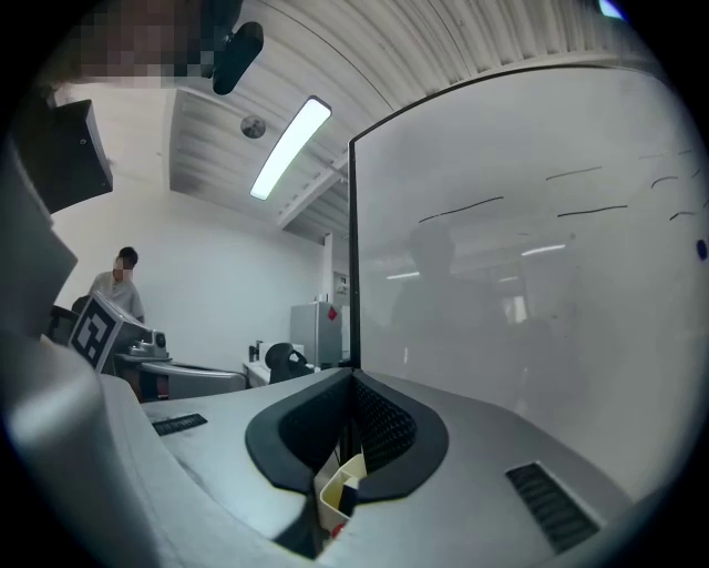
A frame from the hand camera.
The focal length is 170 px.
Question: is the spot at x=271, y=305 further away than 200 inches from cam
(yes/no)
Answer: no

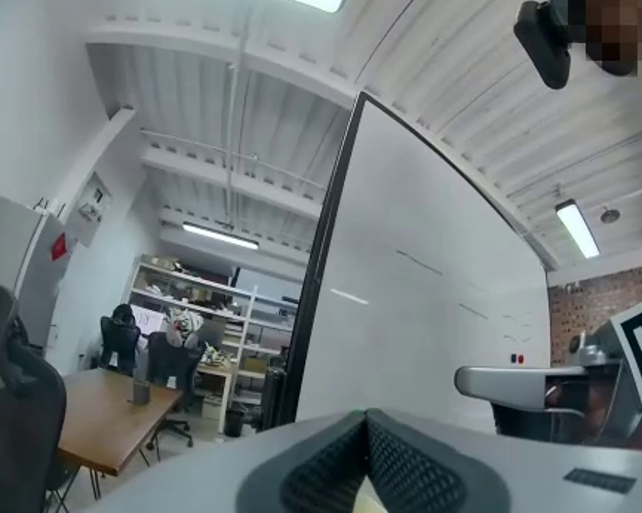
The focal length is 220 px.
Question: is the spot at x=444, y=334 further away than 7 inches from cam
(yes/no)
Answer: yes

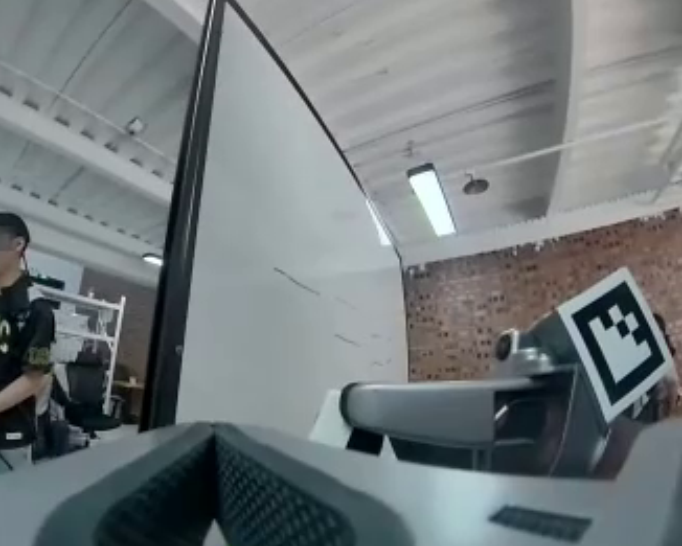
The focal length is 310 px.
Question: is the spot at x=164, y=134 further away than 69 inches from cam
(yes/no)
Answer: yes

